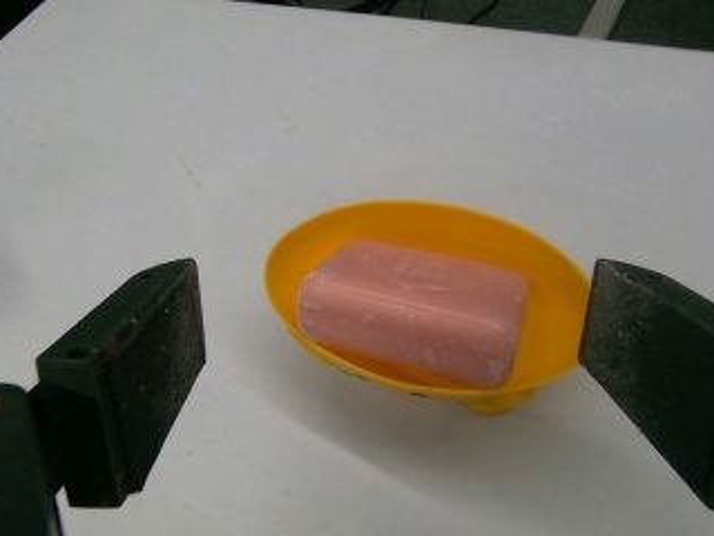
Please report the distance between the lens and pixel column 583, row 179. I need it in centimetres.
25.8 centimetres from the camera.
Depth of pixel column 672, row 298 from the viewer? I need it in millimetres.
I'd estimate 80 millimetres.
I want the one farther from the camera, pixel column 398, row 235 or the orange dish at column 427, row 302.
The more distant is pixel column 398, row 235.
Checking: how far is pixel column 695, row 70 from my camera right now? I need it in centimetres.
I'd say 28.2 centimetres.
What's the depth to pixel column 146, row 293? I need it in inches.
It's about 3.2 inches away.
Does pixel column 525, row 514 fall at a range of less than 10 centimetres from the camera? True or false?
False
